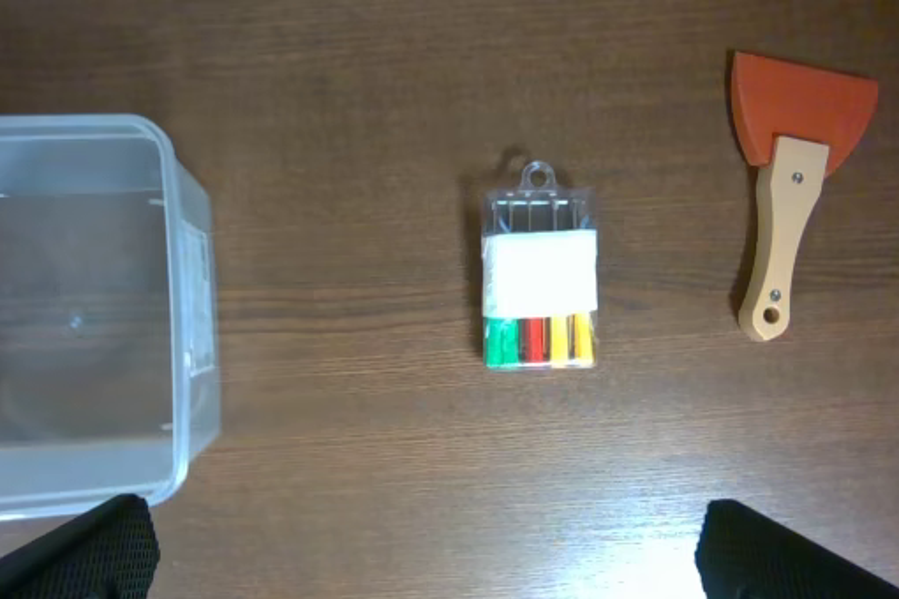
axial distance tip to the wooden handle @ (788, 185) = 294 mm
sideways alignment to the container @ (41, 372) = Left 245 mm
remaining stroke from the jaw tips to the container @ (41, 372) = 242 mm
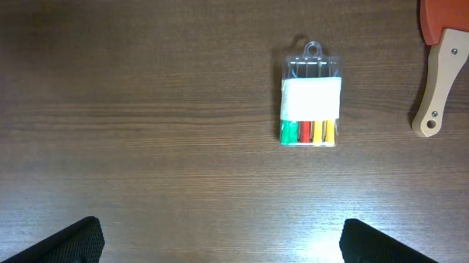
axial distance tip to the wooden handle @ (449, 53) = 244 mm
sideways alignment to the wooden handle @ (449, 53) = Right 274 mm
